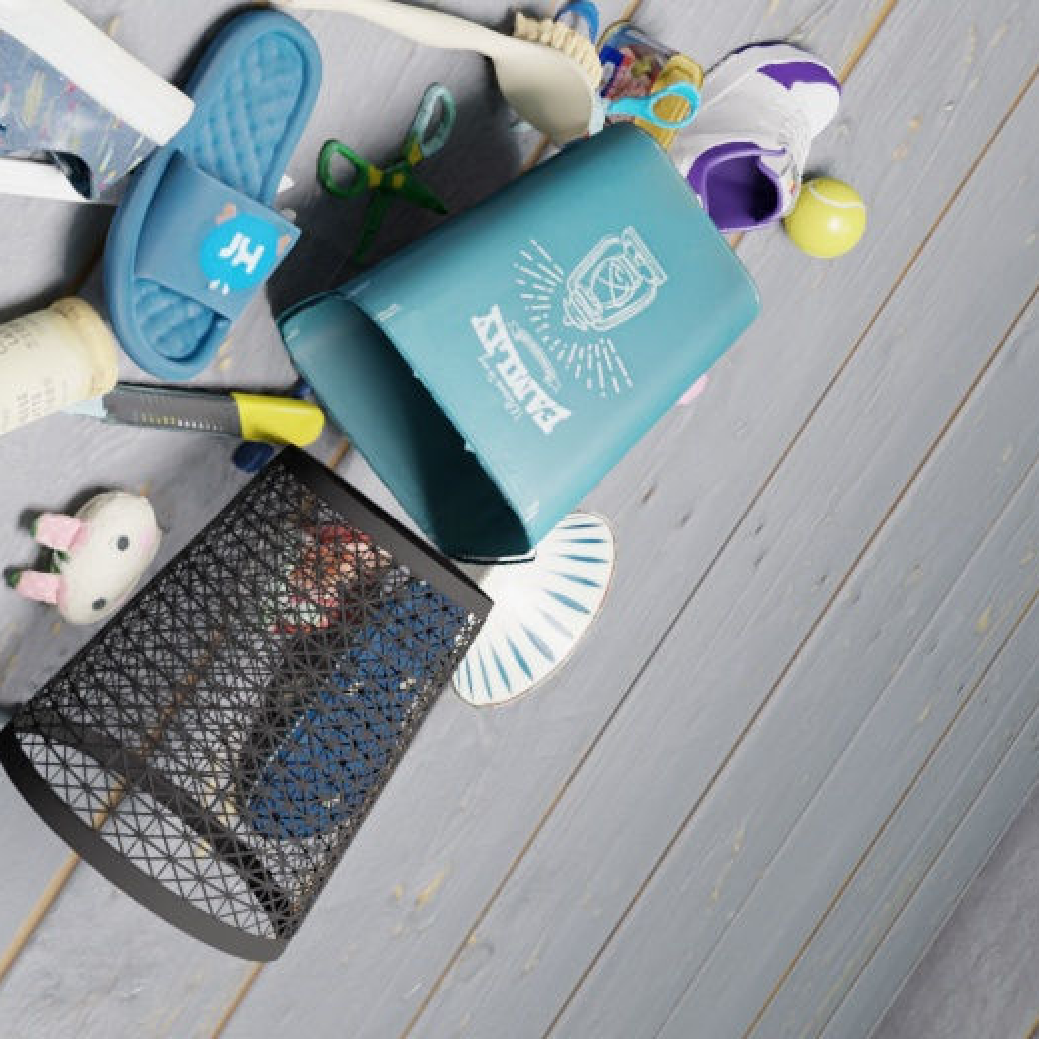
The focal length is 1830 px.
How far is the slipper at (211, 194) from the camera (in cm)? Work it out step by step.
Opposite edges: (309, 33), (127, 358)
Physical size across the view ≈ 20.4 cm
Apparent size = √((309 − 127)² + (358 − 33)²) = 372 px
Depth = focal length × physical size ÷ apparent size = 1830 × 20.4 ÷ 372 = 100.4 cm
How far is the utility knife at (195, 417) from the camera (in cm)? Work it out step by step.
Opposite edges: (76, 404), (324, 427)
Physical size across the view ≈ 14.9 cm
Apparent size = √((324 − 76)² + (427 − 404)²) = 249 px
Depth = focal length × physical size ÷ apparent size = 1830 × 14.9 ÷ 249 = 109.5 cm
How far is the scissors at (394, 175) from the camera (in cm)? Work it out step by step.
Opposite edges: (316, 178), (455, 104)
Physical size across the view ≈ 9.9 cm
Apparent size = √((455 − 316)² + (178 − 104)²) = 157 px
Depth = focal length × physical size ÷ apparent size = 1830 × 9.9 ÷ 157 = 115.4 cm
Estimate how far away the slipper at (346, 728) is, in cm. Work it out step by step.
Opposite edges: (436, 592), (273, 840)
Physical size across the view ≈ 21.5 cm
Apparent size = √((436 − 273)² + (840 − 592)²) = 297 px
Depth = focal length × physical size ÷ apparent size = 1830 × 21.5 ÷ 297 = 132.5 cm
